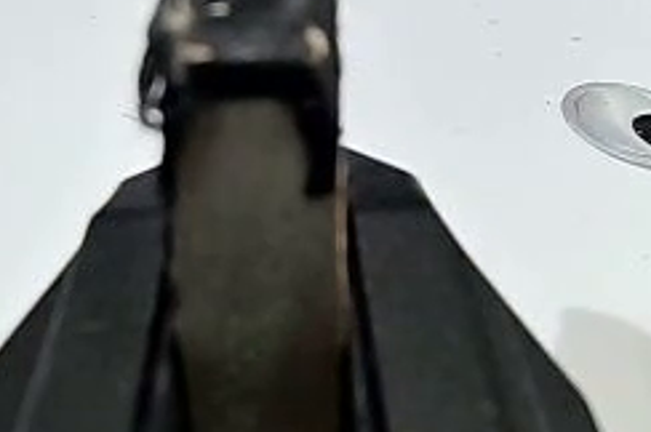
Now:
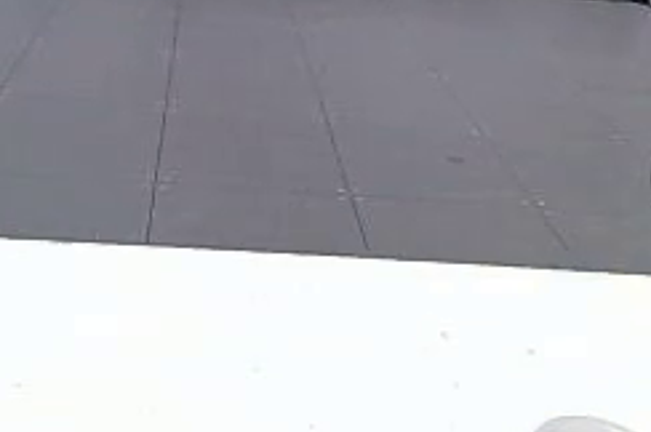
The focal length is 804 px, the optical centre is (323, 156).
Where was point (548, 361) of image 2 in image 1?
[593, 46]
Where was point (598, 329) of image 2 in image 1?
[648, 29]
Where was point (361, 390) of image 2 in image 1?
[407, 47]
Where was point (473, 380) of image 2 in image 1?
[516, 51]
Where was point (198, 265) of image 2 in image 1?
out of view
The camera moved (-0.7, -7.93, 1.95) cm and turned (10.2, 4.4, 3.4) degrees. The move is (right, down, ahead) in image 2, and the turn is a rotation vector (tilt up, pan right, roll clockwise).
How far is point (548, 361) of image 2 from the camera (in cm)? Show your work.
In image 1: (593, 46)
Lens distortion: small
Corrected for the turn = (593, 46) rotated by (-10.2, -4.4, -3.4) degrees = (521, 177)
Shift in y = 177 − 361 = -184 px
Pixels from centre = 177 − 156 = 21 px
Depth = (focal length × move down − pixels from centre × move ahead) ÷ shift = (804 × (-7.93) − 21 × 1.95) ÷ (-184) = (-6375.72 − 40.95) ÷ (-184) = -6416.67 ÷ (-184) = 34.9 cm
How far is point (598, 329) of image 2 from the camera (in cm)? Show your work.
In image 1: (648, 29)
Lens distortion: small
Corrected for the turn = (648, 29) rotated by (-10.2, -4.4, -3.4) degrees = (571, 158)
Shift in y = 158 − 329 = -171 px
Pixels from centre = 158 − 156 = 2 px
Depth = (focal length × move down − pixels from centre × move ahead) ÷ shift = (804 × (-7.93) − 2 × 1.95) ÷ (-171) = (-6375.72 − 3.9) ÷ (-171) = -6379.62 ÷ (-171) = 37.3 cm
